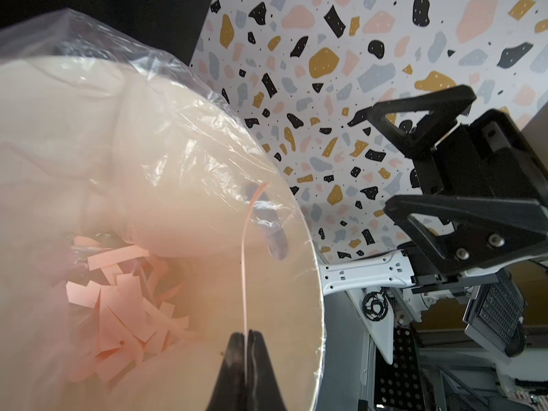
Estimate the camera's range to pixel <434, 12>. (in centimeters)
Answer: approximately 48.8 cm
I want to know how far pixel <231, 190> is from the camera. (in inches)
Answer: approximately 8.7 in
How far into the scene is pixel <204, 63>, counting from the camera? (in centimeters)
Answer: approximately 63.7 cm
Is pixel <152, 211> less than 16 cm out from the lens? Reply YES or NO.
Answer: NO
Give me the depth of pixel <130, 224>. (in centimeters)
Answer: approximately 26.5 cm
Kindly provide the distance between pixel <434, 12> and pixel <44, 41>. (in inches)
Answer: approximately 24.5 in
